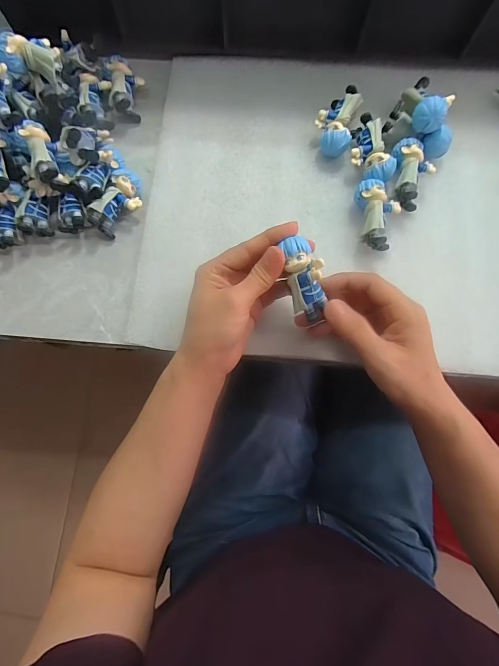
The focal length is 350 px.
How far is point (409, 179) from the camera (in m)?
0.31
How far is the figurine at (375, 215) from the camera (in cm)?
31.8
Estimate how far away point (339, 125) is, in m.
0.32
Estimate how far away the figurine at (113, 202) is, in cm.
32.7
